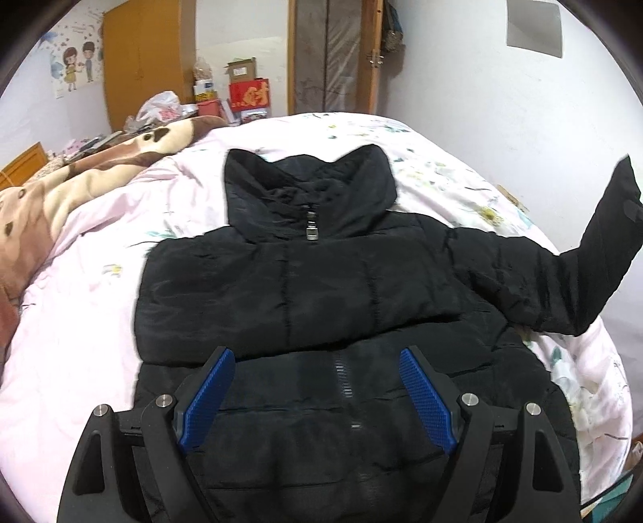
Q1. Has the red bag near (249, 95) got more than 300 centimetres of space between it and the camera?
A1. no

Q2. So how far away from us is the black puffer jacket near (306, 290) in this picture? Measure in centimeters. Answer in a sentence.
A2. The black puffer jacket near (306, 290) appears at a camera distance of 26.9 centimetres.

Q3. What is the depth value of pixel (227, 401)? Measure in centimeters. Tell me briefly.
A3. The scene depth at pixel (227, 401) is 20.3 centimetres.

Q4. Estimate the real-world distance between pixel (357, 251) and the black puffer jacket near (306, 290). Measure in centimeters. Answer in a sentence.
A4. From pixel (357, 251) to the black puffer jacket near (306, 290) it is 8.4 centimetres.

